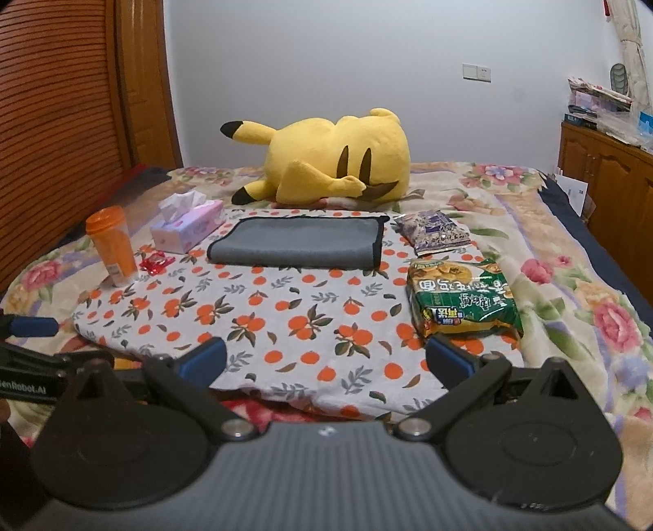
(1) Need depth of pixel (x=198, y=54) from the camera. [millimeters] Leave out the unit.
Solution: 1501
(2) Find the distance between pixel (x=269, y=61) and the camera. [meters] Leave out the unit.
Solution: 1.493
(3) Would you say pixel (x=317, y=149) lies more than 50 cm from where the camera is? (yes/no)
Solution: Yes.
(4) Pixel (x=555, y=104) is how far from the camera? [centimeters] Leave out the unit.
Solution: 123.5
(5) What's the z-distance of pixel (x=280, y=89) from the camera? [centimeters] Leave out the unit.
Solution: 158.7
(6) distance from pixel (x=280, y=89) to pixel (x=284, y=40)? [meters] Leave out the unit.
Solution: 0.323
